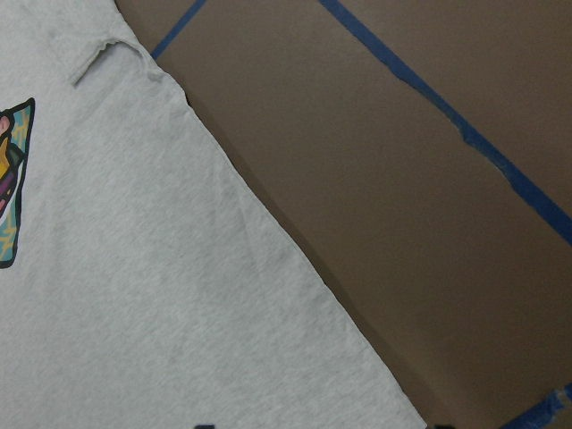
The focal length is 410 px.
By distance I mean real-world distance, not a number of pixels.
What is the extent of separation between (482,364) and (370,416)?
7.4 centimetres

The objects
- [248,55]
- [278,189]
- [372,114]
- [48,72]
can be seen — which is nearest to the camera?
[372,114]

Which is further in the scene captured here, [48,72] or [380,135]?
[48,72]

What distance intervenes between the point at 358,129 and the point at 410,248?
0.296 ft

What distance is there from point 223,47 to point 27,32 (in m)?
0.296

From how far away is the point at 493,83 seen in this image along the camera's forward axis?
255mm

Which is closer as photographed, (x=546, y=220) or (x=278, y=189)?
(x=546, y=220)

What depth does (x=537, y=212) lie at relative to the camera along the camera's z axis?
0.769 ft

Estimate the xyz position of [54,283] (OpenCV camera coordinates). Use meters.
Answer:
(-0.223, 0.068, 0.396)

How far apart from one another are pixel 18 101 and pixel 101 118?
148 millimetres

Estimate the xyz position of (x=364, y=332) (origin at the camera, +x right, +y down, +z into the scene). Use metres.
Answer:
(0.050, 0.076, 0.266)

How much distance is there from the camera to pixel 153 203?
1.172ft

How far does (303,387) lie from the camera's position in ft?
0.903

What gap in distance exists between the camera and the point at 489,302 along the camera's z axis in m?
0.238

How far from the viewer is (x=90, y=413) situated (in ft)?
1.153

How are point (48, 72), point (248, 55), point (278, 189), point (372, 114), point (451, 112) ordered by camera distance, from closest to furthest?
1. point (451, 112)
2. point (372, 114)
3. point (278, 189)
4. point (248, 55)
5. point (48, 72)

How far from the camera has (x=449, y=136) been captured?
26.2 cm

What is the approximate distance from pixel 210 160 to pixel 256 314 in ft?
0.420

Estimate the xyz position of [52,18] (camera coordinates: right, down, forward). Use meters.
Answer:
(-0.267, -0.222, 0.467)

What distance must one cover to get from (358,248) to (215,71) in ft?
0.645

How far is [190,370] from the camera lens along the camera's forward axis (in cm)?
31.5

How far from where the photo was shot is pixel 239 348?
300mm

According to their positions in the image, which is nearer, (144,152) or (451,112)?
(451,112)
